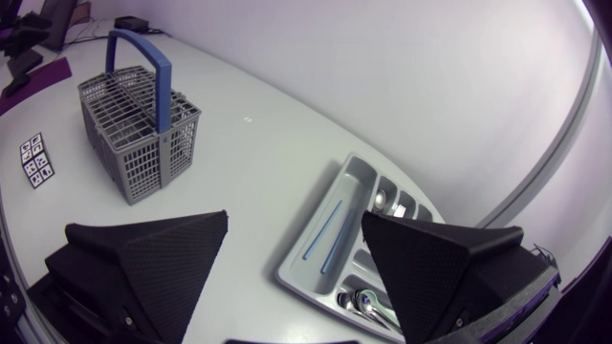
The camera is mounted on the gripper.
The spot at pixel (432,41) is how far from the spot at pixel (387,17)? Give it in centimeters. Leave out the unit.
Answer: 15.7
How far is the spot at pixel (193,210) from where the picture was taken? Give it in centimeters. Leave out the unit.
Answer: 30.6
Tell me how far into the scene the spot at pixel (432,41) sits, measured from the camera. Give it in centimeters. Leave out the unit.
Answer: 49.6
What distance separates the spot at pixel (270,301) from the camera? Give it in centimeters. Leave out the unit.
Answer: 25.3
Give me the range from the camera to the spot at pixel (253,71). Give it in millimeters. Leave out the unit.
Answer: 773
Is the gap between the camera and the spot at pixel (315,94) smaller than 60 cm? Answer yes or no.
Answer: no
